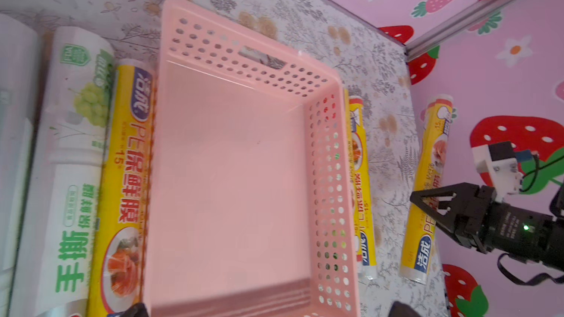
Would pulling the outermost yellow roll near column 420, row 224 to the left bring it closer to the centre of the photo?

yes

If the gripper and the outermost yellow roll near column 420, row 224 were listed in the camera's left-to-right order, would the outermost yellow roll near column 420, row 224 come last?

yes

